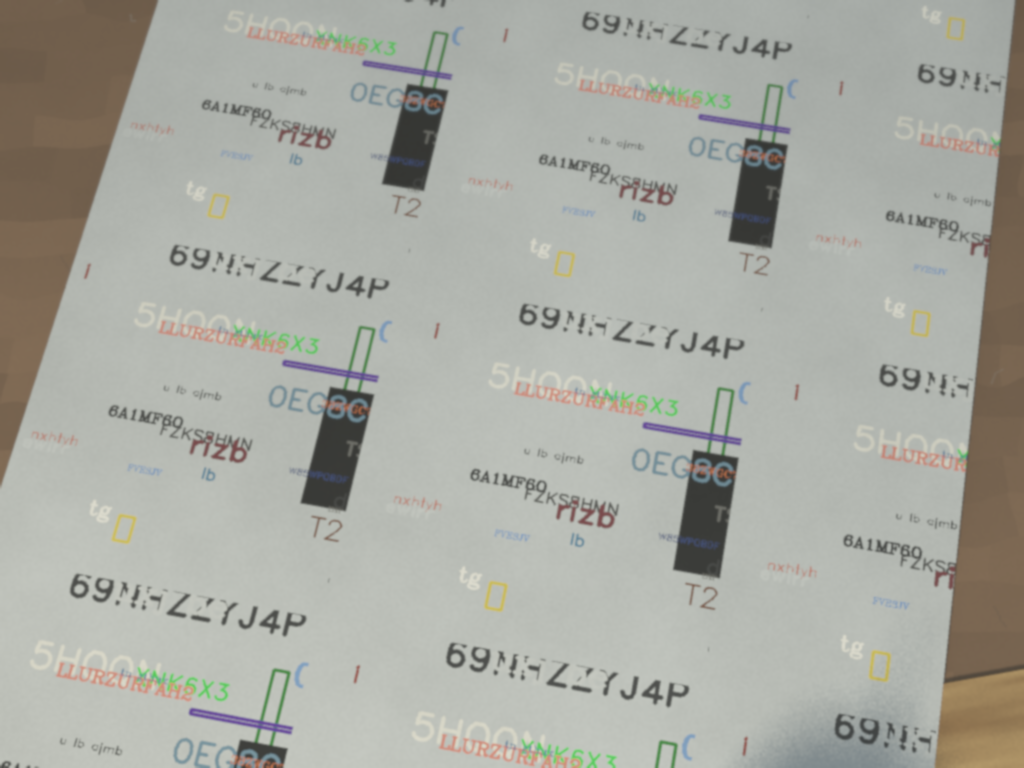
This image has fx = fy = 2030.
<question>Please determine how far apart the point at (x=155, y=648) and the point at (x=907, y=76) are. (Unit: cm)</question>
<answer>approximately 22.6 cm</answer>
<question>Has the point at (x=155, y=648) got more than 20 cm of space between it and the camera?</question>
<answer>yes</answer>
<question>Range to the point at (x=446, y=617) in cm?</question>
<answer>approximately 43.8 cm</answer>
<question>Estimate the distance from the camera to the point at (x=387, y=728). (Unit: cm)</question>
<answer>approximately 42.7 cm</answer>
<question>From where this photo was taken, how far away is the point at (x=432, y=758) in cm?</question>
<answer>approximately 42.4 cm</answer>
